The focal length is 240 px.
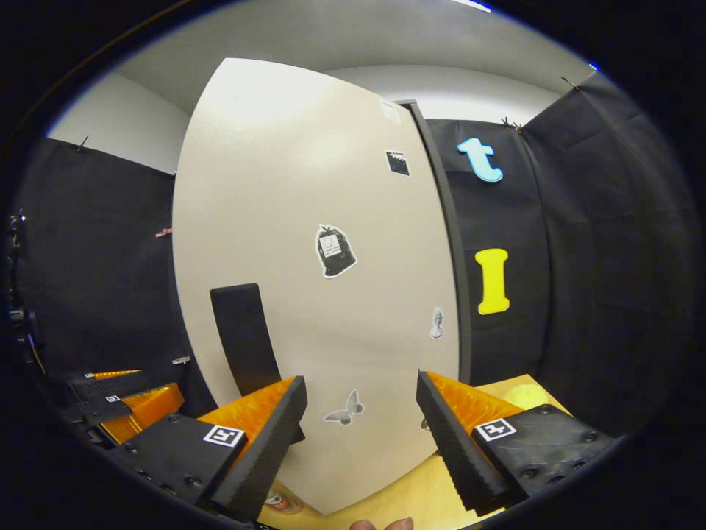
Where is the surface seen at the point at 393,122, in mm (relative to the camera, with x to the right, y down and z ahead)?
(62, -249, 298)

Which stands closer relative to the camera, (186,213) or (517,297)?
(186,213)

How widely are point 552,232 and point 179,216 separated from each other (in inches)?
46.75

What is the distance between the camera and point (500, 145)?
84.5 cm

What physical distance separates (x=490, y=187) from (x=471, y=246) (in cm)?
32.4

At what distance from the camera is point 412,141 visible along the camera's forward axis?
0.32 meters

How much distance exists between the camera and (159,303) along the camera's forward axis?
2.083ft

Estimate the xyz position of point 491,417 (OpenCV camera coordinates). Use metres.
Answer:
(0.061, 0.076, 0.069)

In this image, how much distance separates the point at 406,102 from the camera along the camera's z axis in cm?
34.2

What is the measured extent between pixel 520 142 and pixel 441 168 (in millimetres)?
1015

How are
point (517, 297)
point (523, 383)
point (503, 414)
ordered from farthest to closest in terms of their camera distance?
point (517, 297), point (523, 383), point (503, 414)

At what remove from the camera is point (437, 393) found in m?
0.10

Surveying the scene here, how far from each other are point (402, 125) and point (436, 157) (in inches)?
3.26

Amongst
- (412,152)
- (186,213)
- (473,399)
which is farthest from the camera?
(412,152)

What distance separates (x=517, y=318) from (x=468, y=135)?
97.0 cm

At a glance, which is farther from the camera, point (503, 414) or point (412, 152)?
point (412, 152)

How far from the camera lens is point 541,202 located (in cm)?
79.9

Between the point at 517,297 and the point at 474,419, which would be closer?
the point at 474,419

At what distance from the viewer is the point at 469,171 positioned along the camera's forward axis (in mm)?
850

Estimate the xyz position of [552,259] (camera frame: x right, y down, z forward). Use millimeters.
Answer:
(882, -36, 769)

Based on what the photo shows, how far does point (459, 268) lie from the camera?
0.34 metres

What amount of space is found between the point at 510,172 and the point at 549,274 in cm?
55.4

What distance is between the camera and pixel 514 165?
32.68 inches
